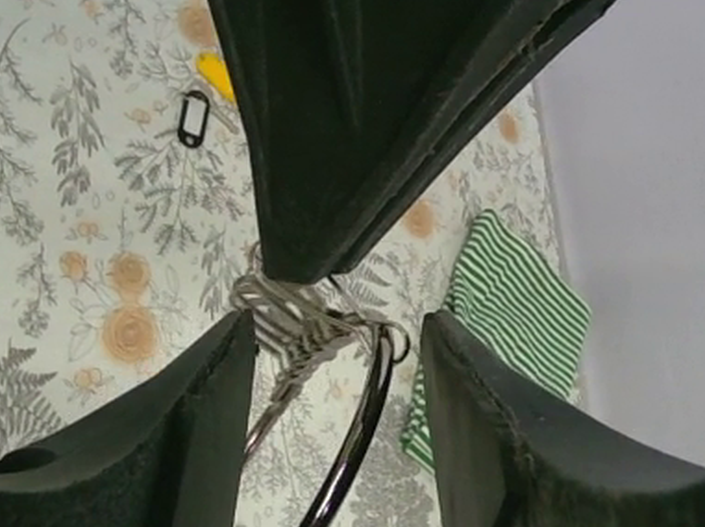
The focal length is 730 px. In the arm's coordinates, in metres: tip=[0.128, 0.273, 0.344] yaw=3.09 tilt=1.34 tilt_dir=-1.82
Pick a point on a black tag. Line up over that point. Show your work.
Black tag: at (193, 119)
Where the gripper would land: (307, 333)
Offset right in the image: about 0.119 m (measured parallel to the ground, though from here the point appears left of the landing spot)
Offset up in the image: about 0.252 m
Image right, in the arm's axes = (cos(yaw), sin(yaw)) = (cos(3.09), sin(3.09)) = (-0.999, 0.052)
Image up, in the arm's axes = (-sin(yaw), cos(yaw)) = (-0.052, -0.999)
Move = offset right * image right + offset up * image up = 0.119 * (-0.999, 0.052) + 0.252 * (-0.052, -0.999) = (-0.132, -0.246) m
Goal = tip + move = (0.128, 0.273) + (-0.132, -0.246) = (-0.004, 0.027) m
Distance to move = sqrt((-0.132)^2 + (-0.246)^2) = 0.279 m
Lined up already (within 0.02 m)? 0.279 >= 0.02, so no
